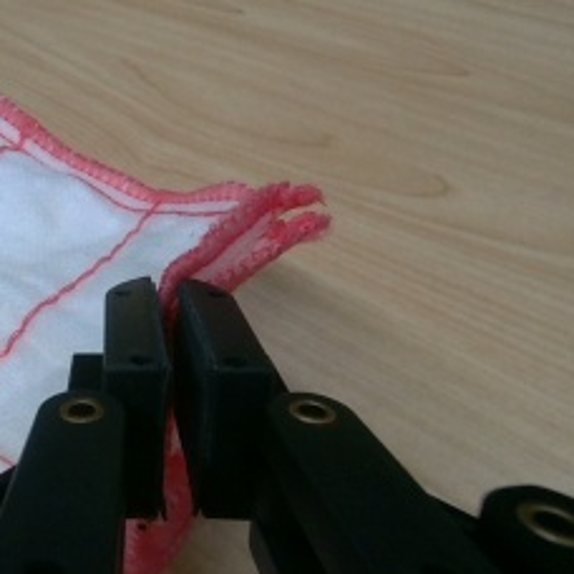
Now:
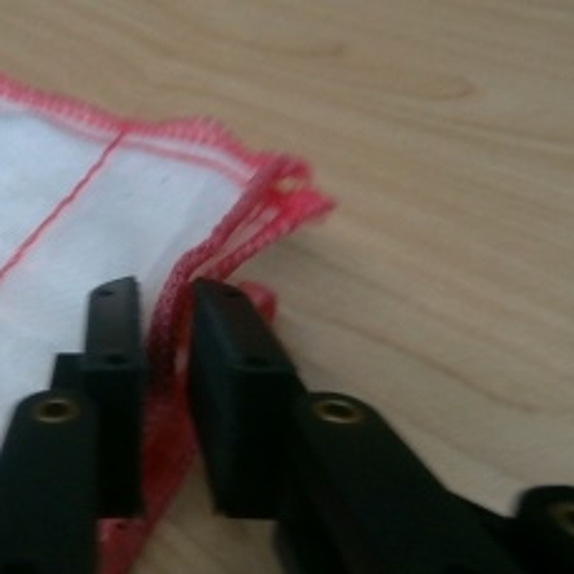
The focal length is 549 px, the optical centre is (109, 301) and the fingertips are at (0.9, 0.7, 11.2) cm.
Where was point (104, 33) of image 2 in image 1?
[101, 110]
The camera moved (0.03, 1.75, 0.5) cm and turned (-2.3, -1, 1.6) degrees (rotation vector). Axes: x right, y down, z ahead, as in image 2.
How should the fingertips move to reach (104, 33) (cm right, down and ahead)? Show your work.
Match in image 1: (101, 110)
Lens distortion: small
Corrected for the turn = (101, 110) rotated by (2.3, 1, -1.6) degrees = (105, 85)
Shift in y = 85 - 33 = 52 px
Pixels from centre = 85 - 301 = -216 px
Depth = (focal length * move down - pixels from centre * move ahead) / shift = (549 * 1.75 - (-216) * 0.5) / 52 = (960.75 - (-108)) / 52 = 1068.75 / 52 = 20.6 cm
Right of the camera = (x - centre x) * depth / focal length = (104 - 109) * 20.6 / 549 = -0.2 cm
Down from the camera = (y - centre y) * depth / focal length = (33 - 301) * 20.6 / 549 = -10.1 cm
From the fingertips = (right, down, depth) - fingertips = (-0.2, -10.1, 20.6) - (0.9, 0.7, 11.2) = (-1.1, -10.8, 9.4) cm
Between the fingers? no
